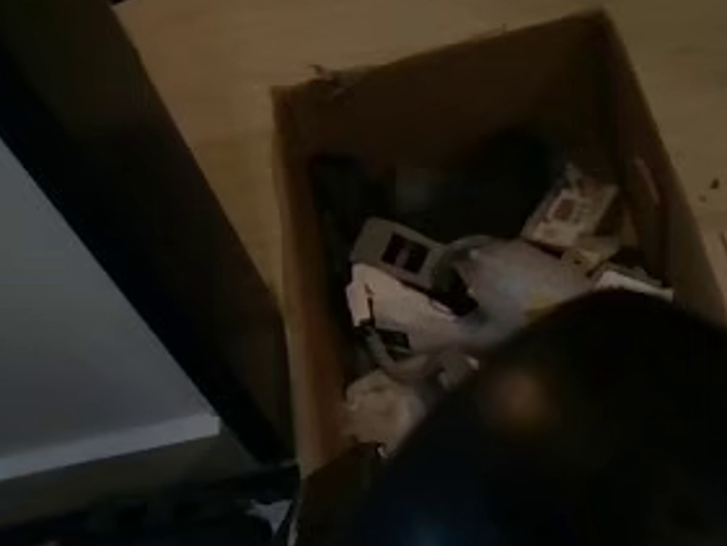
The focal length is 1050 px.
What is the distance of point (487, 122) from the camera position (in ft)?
2.880

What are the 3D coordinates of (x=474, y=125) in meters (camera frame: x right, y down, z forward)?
(0.093, -0.127, 0.879)

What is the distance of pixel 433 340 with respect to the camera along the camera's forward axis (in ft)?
2.549

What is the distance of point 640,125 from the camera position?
0.764 m

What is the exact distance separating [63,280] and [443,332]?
0.290m

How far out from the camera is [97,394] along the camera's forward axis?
73.6 centimetres

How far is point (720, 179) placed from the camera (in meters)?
0.889

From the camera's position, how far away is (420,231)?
862mm

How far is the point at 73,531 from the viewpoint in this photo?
844mm

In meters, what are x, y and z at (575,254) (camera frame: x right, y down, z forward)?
(0.166, -0.016, 0.815)

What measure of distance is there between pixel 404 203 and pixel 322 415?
9.69 inches

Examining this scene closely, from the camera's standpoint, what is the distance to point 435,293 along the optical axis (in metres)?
0.791

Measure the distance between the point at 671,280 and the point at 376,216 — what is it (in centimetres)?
25.1

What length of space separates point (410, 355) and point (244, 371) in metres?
0.124

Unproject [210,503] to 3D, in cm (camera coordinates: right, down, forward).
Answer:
(-12.2, 18.0, 81.5)

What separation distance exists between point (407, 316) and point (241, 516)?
7.76 inches

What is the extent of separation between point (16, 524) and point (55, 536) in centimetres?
4.1

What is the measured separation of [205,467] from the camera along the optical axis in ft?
2.708
